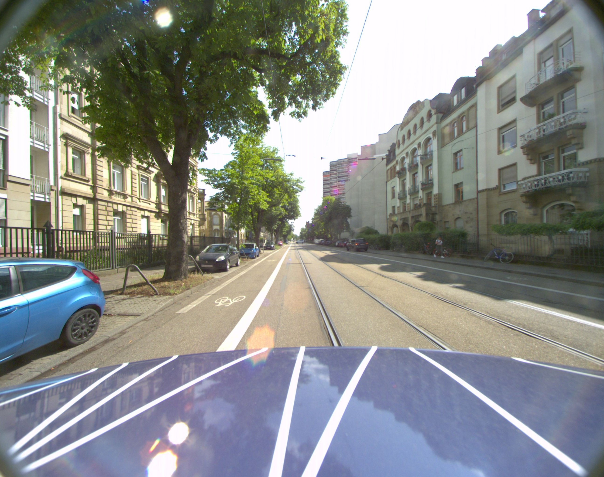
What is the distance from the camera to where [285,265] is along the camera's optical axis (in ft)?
46.1

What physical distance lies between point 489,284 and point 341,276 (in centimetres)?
525

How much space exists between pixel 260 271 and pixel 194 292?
16.8 ft

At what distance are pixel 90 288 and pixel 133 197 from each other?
19355 millimetres

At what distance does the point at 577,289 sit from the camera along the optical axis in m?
6.89

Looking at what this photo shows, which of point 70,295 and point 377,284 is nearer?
point 70,295

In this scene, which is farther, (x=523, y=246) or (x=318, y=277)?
(x=523, y=246)

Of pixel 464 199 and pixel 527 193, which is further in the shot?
pixel 464 199

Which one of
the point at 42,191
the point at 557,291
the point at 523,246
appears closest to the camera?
the point at 557,291

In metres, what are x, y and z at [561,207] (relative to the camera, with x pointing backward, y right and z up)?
(-16.08, 19.61, 2.55)

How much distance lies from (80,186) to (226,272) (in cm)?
1258

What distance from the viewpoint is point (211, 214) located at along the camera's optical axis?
1654 inches

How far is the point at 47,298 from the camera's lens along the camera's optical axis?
308 cm

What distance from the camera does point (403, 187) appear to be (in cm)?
3377

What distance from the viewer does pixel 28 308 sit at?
2813 millimetres

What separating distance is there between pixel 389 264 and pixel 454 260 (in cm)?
448

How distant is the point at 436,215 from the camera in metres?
25.1

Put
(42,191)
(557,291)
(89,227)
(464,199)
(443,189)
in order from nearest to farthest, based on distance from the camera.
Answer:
1. (557,291)
2. (42,191)
3. (89,227)
4. (464,199)
5. (443,189)

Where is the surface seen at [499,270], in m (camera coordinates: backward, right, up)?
(-10.35, 9.59, -1.42)

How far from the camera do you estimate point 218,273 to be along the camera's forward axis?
1144cm

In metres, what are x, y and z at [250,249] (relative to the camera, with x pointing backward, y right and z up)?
(-19.29, -4.79, -0.81)

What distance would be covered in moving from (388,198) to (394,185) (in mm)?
2794

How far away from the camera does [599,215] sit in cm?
890
